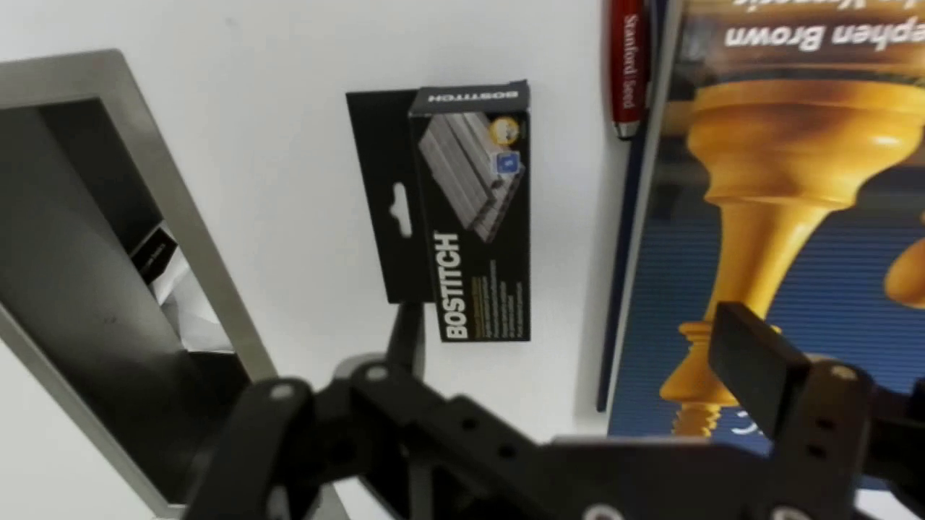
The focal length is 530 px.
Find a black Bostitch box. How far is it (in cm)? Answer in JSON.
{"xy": [476, 217], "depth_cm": 18.5}
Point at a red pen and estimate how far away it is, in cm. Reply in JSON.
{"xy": [627, 69], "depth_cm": 18.6}
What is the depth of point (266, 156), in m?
0.230
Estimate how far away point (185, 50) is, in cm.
20.6
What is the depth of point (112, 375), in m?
0.372
